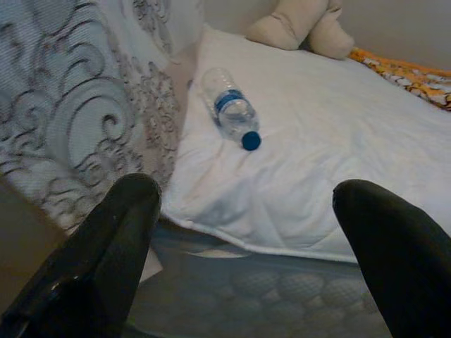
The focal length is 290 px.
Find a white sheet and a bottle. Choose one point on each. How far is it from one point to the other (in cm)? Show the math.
White sheet: at (335, 123), depth ~ 61.5 cm
Bottle: at (235, 114), depth ~ 46.1 cm
Gap across the image ~ 21.8 cm
Depth gap = 61.5 - 46.1 = 15.4 cm
Total distance = sqrt(gap across the image**2 + depth gap**2) = sqrt(21.8**2 + 15.4**2) = 26.7 cm
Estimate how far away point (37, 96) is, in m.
0.169
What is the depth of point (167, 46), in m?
0.428
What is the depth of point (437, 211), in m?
0.446
